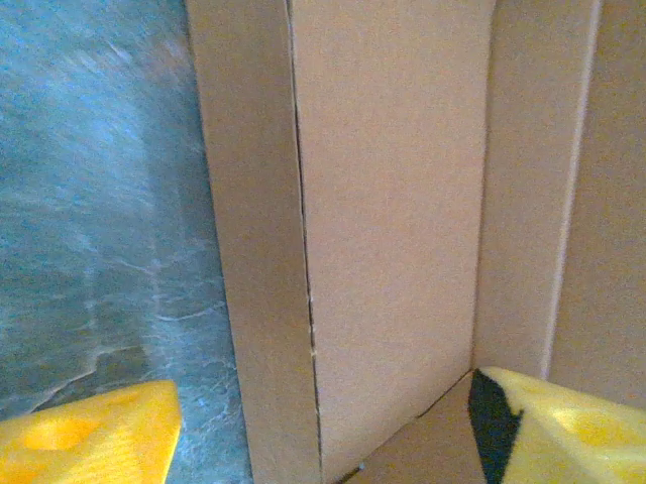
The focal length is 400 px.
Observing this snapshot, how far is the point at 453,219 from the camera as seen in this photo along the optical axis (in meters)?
0.18

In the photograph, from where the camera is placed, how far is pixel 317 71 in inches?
4.58

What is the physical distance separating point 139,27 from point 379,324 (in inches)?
4.97

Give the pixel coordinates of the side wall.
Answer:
(263, 253)

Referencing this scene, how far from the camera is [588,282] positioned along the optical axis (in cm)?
16.9

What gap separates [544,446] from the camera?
63 millimetres

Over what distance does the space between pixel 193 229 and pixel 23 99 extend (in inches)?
1.69

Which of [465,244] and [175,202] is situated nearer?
[175,202]

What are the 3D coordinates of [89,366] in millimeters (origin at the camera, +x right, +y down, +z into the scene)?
(-53, 29, 91)

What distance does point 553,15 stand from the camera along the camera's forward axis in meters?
0.15

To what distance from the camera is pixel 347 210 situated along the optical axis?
0.14m

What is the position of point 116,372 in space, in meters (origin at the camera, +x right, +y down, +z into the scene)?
(-0.049, 0.031, 0.096)

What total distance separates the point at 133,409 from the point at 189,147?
59 millimetres

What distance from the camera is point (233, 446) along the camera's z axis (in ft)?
0.41

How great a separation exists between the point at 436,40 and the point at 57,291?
14.8cm

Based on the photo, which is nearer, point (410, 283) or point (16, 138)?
point (16, 138)

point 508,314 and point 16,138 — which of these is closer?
point 16,138

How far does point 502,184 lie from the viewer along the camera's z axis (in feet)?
0.61
